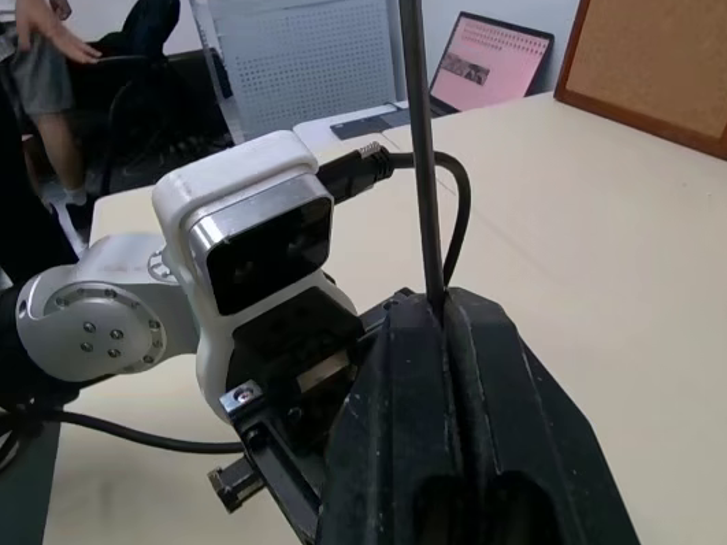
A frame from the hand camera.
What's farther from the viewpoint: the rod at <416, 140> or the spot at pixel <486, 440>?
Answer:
Comparing the rod at <416, 140> with the spot at pixel <486, 440>, the object at greater depth is the rod at <416, 140>.
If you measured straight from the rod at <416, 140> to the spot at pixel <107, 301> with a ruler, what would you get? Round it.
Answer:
The actual distance between the rod at <416, 140> and the spot at pixel <107, 301> is close to 18 centimetres.
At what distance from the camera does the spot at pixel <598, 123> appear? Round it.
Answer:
The spot at pixel <598, 123> has a depth from the camera of 70 centimetres.
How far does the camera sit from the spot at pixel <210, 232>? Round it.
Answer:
Relative to the camera, the spot at pixel <210, 232> sits at a depth of 14 centimetres.
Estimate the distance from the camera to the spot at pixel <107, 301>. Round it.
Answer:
The distance between the lens and the spot at pixel <107, 301> is 23 centimetres.
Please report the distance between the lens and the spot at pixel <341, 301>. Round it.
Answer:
The camera is separated from the spot at pixel <341, 301> by 20 centimetres.
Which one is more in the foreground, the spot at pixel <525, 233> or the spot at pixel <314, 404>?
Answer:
Of the spot at pixel <525, 233> and the spot at pixel <314, 404>, the shallower in depth is the spot at pixel <314, 404>.
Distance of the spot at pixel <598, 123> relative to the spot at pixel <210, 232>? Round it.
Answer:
As the crow flies, the spot at pixel <210, 232> to the spot at pixel <598, 123> is 68 centimetres.
